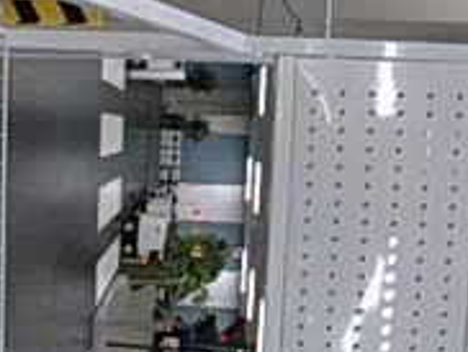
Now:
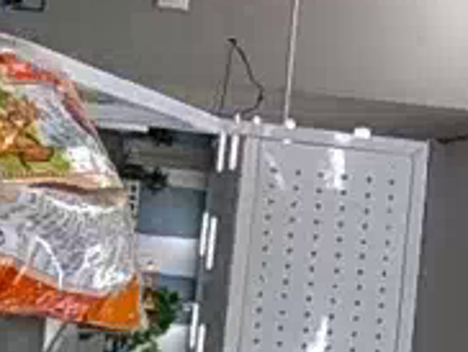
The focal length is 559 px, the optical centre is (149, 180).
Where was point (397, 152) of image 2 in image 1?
[465, 60]
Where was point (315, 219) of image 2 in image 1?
[367, 147]
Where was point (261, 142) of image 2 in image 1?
[297, 60]
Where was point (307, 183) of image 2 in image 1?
[356, 105]
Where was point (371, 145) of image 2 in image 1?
[432, 54]
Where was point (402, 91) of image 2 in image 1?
[456, 9]
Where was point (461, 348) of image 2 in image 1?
out of view
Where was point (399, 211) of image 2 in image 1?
out of view
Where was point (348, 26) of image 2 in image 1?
out of view
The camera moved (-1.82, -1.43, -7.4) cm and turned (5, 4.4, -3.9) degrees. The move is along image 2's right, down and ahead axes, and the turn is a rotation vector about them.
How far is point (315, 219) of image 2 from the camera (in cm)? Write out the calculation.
Same point in image 1: (367, 147)
Lens distortion: small
Corrected for the turn = (367, 147) rotated by (-5, -4.4, 3.9) degrees = (319, 209)
Shift in y = 209 - 219 = -10 px
Pixels from centre = 209 - 180 = 29 px
Depth = (focal length * move down - pixels from centre * move ahead) / shift = (559 * (-1.43) - 29 * (-7.4)) / (-10) = (-799.37 - (-214.6)) / (-10) = -584.77 / (-10) = 58.5 cm
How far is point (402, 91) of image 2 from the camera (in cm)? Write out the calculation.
Same point in image 1: (456, 9)
Lens distortion: small
Corrected for the turn = (456, 9) rotated by (-5, -4.4, 3.9) degrees = (405, 85)
Shift in y = 85 - 91 = -6 px, too small to triangulate
Depth by eye ~ 221.2 cm
